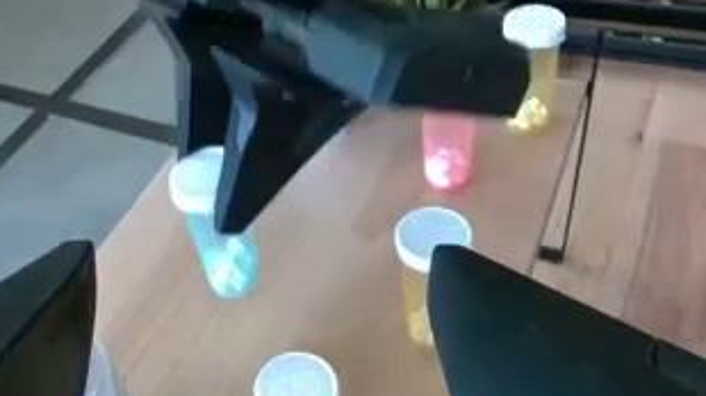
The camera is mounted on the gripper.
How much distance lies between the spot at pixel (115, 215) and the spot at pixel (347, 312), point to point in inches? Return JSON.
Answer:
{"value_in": 60.7}
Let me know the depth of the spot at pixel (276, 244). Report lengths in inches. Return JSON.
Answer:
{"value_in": 14.0}
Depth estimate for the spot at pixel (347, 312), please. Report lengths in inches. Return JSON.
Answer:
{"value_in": 12.9}
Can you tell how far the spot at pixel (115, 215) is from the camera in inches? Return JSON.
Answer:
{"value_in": 69.2}
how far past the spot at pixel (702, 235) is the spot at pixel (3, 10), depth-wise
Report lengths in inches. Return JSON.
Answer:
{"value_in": 79.9}
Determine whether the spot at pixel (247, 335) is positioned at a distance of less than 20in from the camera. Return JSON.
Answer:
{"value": true}
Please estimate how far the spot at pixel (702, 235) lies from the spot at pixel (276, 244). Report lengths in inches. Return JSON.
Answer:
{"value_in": 12.3}
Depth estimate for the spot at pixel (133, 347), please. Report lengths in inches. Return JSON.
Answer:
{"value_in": 12.7}
